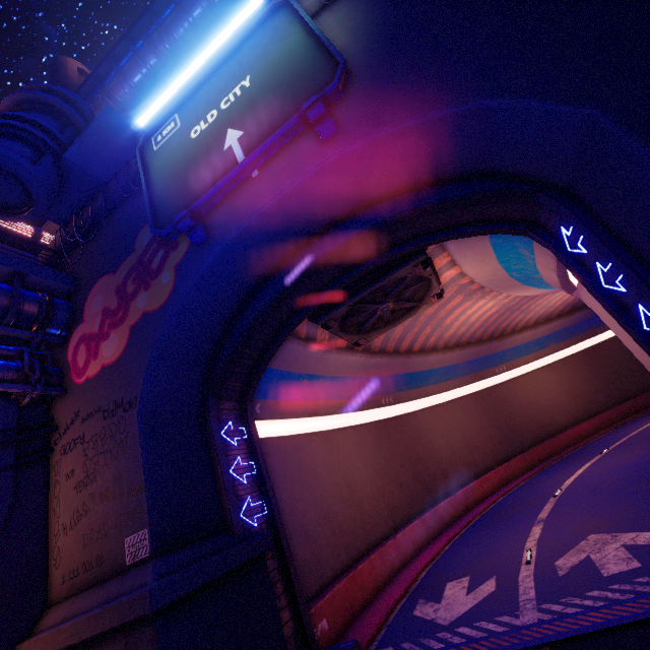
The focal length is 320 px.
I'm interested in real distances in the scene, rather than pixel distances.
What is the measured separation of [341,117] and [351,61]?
197 cm

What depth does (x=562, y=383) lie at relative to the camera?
34.8 meters

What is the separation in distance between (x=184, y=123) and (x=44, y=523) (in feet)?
46.6

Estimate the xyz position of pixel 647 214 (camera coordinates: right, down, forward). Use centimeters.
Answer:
(634, -217, 639)

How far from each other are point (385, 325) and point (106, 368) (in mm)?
13234

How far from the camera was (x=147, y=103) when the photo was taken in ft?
101

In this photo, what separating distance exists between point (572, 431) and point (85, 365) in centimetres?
3914

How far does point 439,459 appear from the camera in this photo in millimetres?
25031

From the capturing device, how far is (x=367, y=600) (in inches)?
539

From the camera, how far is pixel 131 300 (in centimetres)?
1153

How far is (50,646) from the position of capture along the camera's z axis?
7.94 m

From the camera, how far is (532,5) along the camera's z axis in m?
7.32

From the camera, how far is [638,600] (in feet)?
22.9

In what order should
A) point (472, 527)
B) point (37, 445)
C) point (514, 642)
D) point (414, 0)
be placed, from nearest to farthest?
point (514, 642)
point (414, 0)
point (37, 445)
point (472, 527)

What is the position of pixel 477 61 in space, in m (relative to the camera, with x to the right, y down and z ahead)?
(3.57, -6.15, 7.59)

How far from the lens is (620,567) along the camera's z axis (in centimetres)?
862

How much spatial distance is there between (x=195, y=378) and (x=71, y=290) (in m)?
6.94

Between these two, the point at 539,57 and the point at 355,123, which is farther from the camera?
the point at 355,123

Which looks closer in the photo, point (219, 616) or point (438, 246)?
point (219, 616)

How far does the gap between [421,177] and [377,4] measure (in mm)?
5263

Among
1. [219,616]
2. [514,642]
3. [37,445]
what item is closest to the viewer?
[514,642]

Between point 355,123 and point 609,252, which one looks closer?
point 609,252

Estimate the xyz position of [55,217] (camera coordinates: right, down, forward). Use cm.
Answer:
(-1194, -474, 1439)
